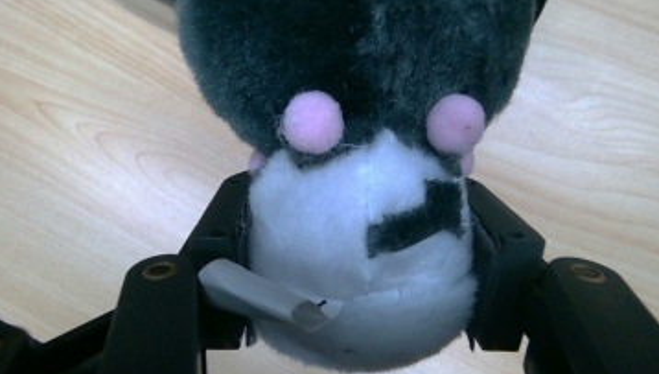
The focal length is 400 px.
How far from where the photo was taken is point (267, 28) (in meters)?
0.06

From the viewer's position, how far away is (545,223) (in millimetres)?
238

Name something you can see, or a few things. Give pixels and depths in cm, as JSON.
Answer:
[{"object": "plush toy", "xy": [359, 151], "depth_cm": 6.5}]

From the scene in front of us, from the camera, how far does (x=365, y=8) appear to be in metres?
0.06

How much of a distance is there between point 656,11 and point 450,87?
0.829 feet

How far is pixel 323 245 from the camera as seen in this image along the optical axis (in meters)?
0.07

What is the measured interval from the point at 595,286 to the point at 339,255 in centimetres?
4.2

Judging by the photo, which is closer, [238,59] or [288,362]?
[238,59]

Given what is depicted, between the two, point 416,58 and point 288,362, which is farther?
point 288,362

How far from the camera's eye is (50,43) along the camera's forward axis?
0.25 metres

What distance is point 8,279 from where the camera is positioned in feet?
0.84

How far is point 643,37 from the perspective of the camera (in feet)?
0.77

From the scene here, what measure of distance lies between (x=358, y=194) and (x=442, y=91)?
0.070ft

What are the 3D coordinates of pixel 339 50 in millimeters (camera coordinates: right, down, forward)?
(2, -21, 62)

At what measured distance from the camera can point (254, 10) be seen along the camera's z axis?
0.06m

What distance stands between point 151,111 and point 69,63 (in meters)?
0.06

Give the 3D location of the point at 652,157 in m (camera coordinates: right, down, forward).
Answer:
(0.186, -0.017, 0.235)
